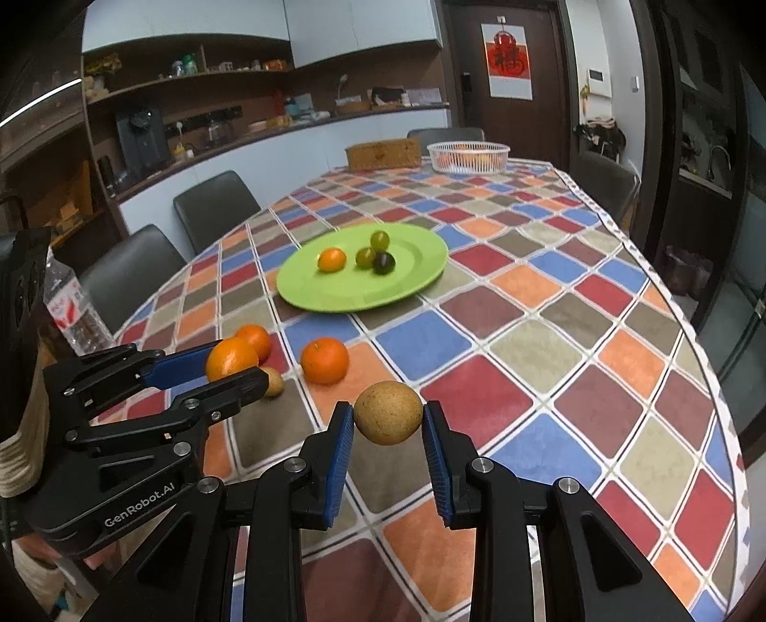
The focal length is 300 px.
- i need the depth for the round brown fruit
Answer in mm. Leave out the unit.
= 107
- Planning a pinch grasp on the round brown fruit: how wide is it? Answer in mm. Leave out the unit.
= 27
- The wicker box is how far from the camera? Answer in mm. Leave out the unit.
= 861
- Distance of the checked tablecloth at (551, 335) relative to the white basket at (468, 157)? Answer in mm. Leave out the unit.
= 661
